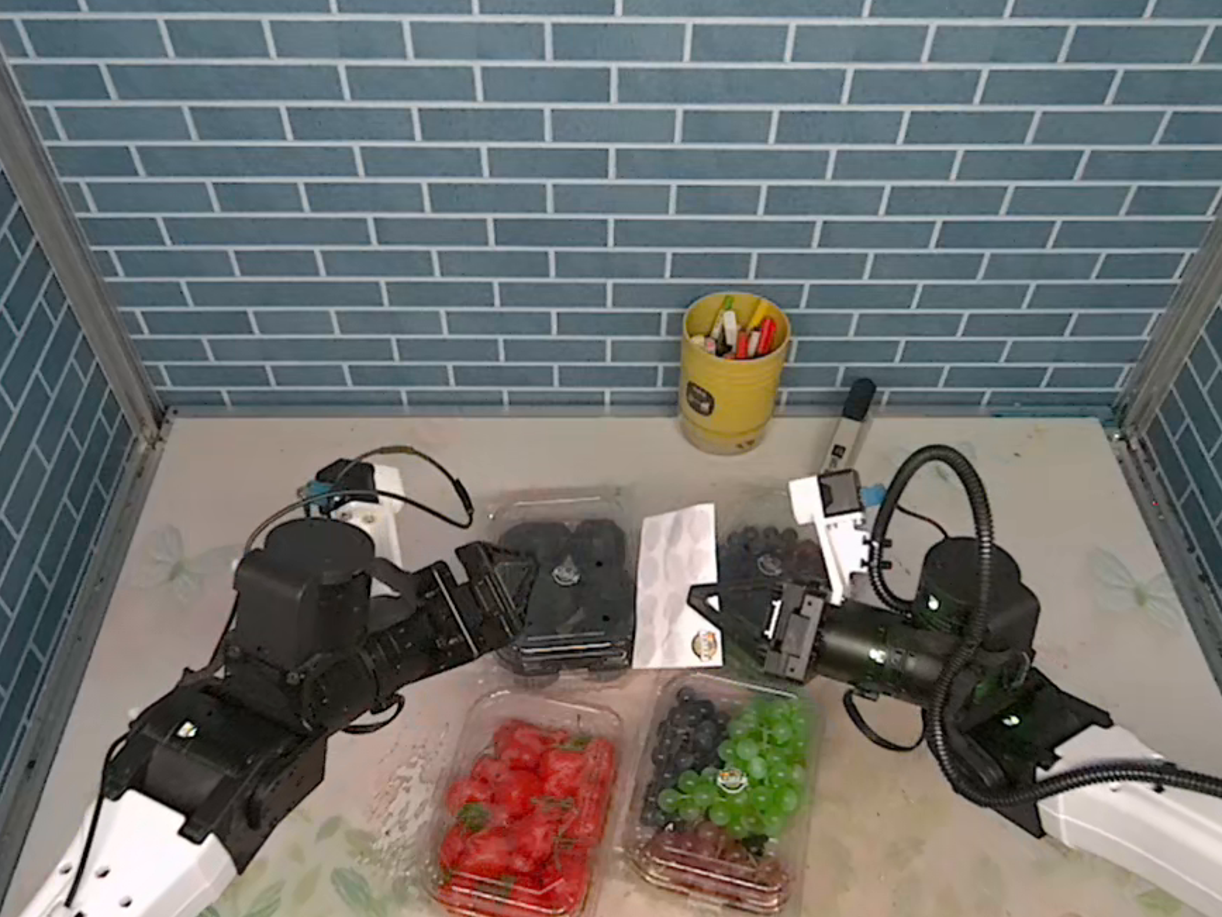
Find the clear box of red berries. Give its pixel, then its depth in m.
(524, 797), 0.870 m
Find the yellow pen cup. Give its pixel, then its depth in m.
(737, 355), 1.094 m
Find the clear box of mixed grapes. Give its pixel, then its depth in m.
(728, 775), 0.851 m
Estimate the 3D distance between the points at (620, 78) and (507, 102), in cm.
10.8
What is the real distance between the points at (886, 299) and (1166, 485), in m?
0.417
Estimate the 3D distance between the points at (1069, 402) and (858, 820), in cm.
63.6
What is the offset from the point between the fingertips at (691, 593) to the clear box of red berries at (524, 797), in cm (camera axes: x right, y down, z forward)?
-13.1, 18.1, 11.4
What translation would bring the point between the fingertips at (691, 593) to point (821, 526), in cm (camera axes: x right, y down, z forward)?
8.5, -5.0, -4.7
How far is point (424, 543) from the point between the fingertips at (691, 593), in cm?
21.1
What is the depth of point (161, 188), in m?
1.036
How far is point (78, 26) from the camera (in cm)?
91.7
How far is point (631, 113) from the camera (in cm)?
98.2
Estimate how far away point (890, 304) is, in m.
1.157
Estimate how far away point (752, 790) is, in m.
0.851
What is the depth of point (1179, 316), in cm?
115.1
